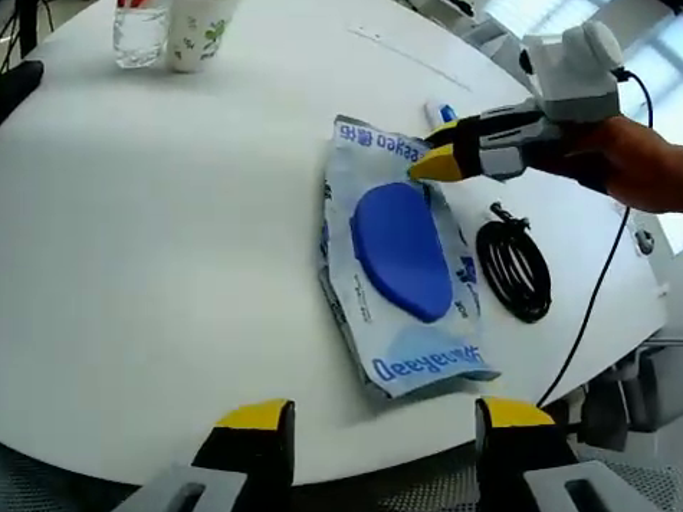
[request] is the spot at pixel column 134, row 166 closer than 30 cm to the camera
(A) No (B) Yes
[reply] B
[request] Tell me which of the spot at pixel column 400, row 466 and the spot at pixel column 306, row 180 is more distant from the lens.
(A) the spot at pixel column 306, row 180 (B) the spot at pixel column 400, row 466
[reply] A
[request] Compare the depth of the spot at pixel column 190, row 161 and the spot at pixel column 364, row 91; which is closer to the camera?
(A) the spot at pixel column 364, row 91 (B) the spot at pixel column 190, row 161
[reply] B
